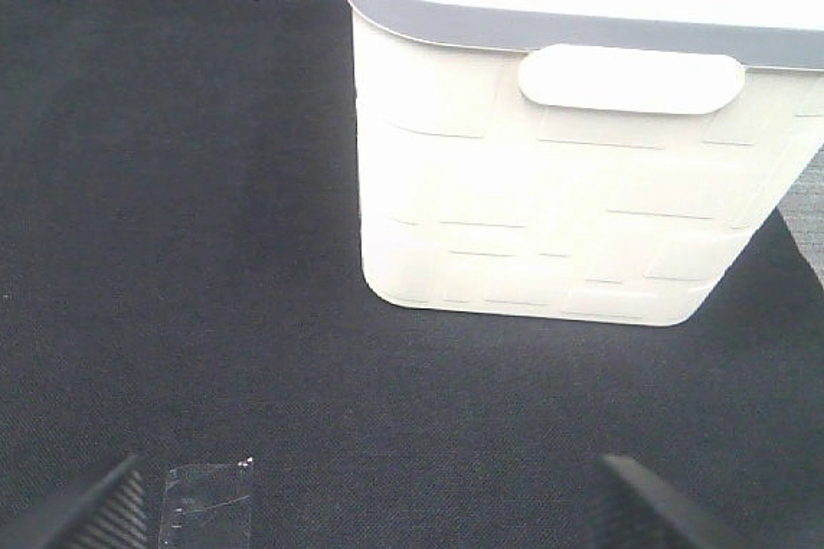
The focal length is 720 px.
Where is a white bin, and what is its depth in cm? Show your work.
Pixel: (568, 173)
Edge pixels: (357, 162), (808, 162)
Size in pixels = 808 - 357 = 451 px
Actual size ≈ 21.4 cm
Distance from the camera = focal length · actual size / size in pixels = 720 · 21.4 / 451 = 34.2 cm
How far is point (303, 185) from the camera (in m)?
0.517
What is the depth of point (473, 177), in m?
0.357
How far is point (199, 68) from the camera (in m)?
0.599
